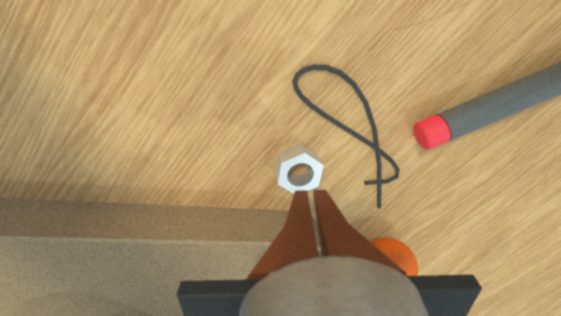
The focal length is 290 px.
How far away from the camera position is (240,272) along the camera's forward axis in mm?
222

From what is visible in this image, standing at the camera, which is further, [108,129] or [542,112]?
[542,112]

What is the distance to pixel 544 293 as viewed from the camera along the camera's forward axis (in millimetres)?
302

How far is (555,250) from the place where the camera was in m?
0.269

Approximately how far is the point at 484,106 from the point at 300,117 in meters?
0.106

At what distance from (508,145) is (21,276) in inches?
13.61

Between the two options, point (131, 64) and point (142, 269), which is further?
point (142, 269)

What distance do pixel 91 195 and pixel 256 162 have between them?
10.2cm

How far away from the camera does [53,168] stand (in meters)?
0.167

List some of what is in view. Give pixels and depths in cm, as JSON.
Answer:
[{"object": "nut", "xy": [301, 179], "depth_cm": 18.6}, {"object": "marker", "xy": [489, 107], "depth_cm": 16.7}]

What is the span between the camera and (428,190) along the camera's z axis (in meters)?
0.213

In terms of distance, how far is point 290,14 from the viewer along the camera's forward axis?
0.477 feet

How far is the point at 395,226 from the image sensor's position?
0.226 metres

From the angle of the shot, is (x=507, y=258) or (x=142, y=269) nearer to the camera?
(x=142, y=269)

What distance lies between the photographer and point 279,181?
0.175 m

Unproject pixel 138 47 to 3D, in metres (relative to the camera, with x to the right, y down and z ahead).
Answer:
(-0.070, -0.054, 0.143)

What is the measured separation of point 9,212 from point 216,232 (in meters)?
0.114

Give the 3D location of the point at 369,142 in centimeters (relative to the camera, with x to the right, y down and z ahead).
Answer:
(5.6, -1.0, 18.4)
